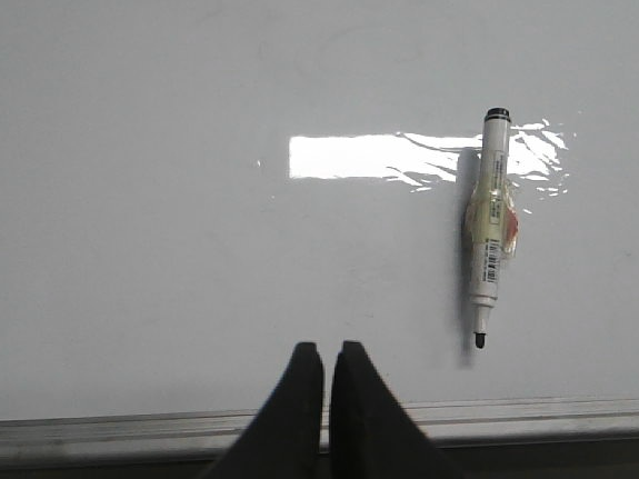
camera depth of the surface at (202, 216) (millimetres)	304
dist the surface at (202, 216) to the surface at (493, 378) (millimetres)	180
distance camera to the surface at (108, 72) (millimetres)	326
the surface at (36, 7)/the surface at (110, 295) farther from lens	surface at (36, 7)
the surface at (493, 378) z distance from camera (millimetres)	294
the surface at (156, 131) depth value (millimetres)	317
